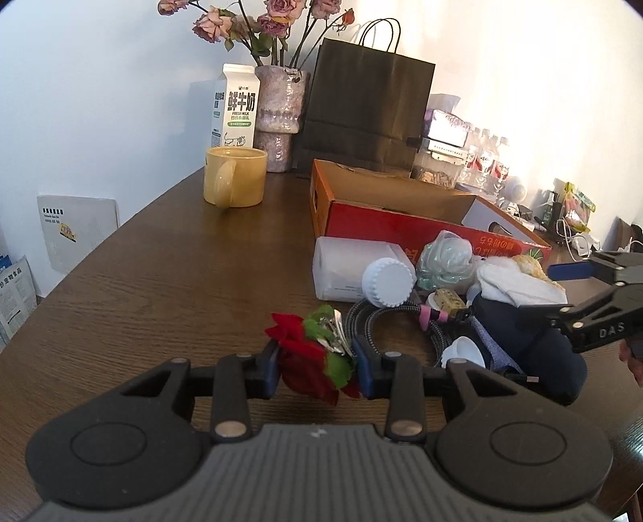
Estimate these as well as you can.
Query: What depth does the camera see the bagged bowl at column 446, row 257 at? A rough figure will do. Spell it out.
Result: twenty-seven centimetres
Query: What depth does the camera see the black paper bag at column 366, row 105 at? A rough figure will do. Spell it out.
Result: fifty-seven centimetres
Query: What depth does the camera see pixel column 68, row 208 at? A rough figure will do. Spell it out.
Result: seventy-five centimetres
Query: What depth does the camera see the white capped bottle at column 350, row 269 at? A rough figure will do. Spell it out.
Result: twenty-five centimetres
